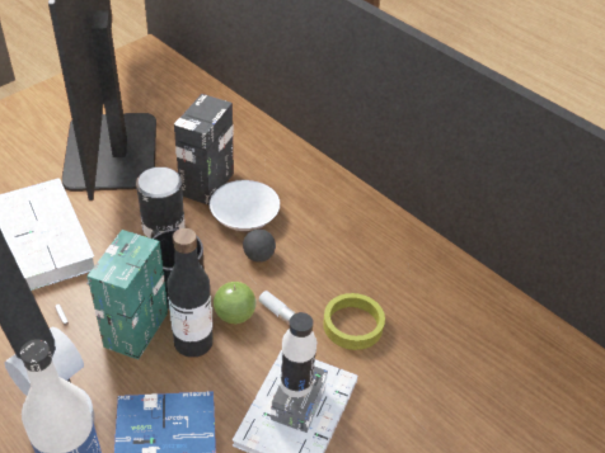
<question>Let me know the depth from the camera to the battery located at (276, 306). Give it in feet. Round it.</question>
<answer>4 feet.</answer>
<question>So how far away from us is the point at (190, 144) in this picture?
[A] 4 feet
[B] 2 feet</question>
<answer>[A] 4 feet</answer>
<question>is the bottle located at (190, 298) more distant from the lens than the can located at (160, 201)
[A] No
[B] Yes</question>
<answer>[A] No</answer>
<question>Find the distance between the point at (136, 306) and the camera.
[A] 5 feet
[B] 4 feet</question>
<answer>[B] 4 feet</answer>
